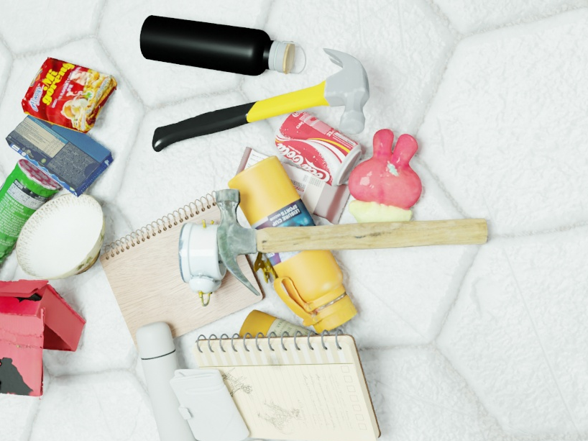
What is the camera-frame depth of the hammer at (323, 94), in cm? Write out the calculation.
Edges: (152, 136), (365, 118)
True size parallel to the image plane ~ 28.1 cm
Apparent size = sqrt((365 - 152)**2 + (136 - 118)**2) = 214 px
Focal length ~ 660 px
Distance from the camera = focal length * true size / apparent size = 660 * 28.1 / 214 = 86.7 cm
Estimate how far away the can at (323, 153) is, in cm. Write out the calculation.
Edges: (280, 126), (351, 169)
True size parallel to the image plane ~ 10.9 cm
Apparent size = sqrt((351 - 280)**2 + (169 - 126)**2) = 83 px
Distance from the camera = focal length * true size / apparent size = 660 * 10.9 / 83 = 86.7 cm
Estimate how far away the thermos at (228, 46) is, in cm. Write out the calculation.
Edges: (139, 35), (296, 59)
True size parallel to the image plane ~ 21.7 cm
Apparent size = sqrt((296 - 139)**2 + (59 - 35)**2) = 159 px
Distance from the camera = focal length * true size / apparent size = 660 * 21.7 / 159 = 90.1 cm
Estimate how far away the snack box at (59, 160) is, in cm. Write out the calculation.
Edges: (23, 119), (98, 177)
True size parallel to the image plane ~ 14.3 cm
Apparent size = sqrt((98 - 23)**2 + (177 - 119)**2) = 95 px
Distance from the camera = focal length * true size / apparent size = 660 * 14.3 / 95 = 99.3 cm
